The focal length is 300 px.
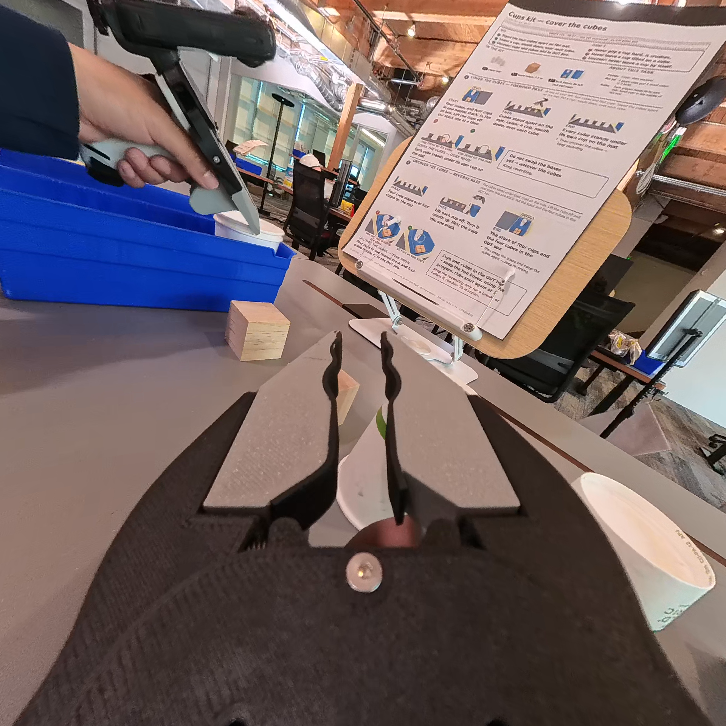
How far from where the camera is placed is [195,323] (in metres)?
0.372

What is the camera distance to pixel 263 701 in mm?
38

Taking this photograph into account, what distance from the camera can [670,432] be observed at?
352.4 cm

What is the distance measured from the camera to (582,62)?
39.9 cm

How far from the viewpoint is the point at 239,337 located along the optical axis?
334 mm

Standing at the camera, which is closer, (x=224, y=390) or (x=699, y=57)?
(x=224, y=390)

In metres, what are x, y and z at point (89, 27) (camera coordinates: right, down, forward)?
(-4.058, -4.979, 4.525)

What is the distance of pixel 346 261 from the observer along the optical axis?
0.492 m

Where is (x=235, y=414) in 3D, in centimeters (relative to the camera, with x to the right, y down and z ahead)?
(-3.6, 1.5, 8.6)

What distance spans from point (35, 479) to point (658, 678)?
263 mm

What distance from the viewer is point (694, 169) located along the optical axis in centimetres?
483.1

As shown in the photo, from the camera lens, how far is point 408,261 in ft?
1.456

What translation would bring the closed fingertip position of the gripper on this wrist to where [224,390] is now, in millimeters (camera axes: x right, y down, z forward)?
(-132, 41, 137)

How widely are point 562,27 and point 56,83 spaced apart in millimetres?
596

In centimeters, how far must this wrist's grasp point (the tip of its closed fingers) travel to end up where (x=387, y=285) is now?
30.2

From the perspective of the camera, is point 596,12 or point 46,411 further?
point 596,12

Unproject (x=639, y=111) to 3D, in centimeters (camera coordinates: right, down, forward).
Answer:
(32.6, -29.7, 35.9)

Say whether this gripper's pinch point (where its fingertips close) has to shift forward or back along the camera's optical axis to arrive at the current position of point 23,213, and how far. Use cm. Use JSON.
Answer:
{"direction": "forward", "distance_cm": 9.9}

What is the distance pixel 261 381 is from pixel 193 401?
0.232 ft

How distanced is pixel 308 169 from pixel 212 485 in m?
3.160

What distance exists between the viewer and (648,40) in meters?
0.375

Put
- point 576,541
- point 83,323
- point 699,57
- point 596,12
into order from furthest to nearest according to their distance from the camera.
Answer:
1. point 596,12
2. point 699,57
3. point 83,323
4. point 576,541

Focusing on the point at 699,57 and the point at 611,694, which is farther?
the point at 699,57

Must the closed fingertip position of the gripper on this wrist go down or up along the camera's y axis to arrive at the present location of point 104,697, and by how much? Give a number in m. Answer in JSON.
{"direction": "down", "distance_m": 0.056}

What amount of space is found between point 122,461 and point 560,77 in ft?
2.117

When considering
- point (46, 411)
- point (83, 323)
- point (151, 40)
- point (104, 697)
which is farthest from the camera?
point (83, 323)

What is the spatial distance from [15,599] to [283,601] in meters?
0.177
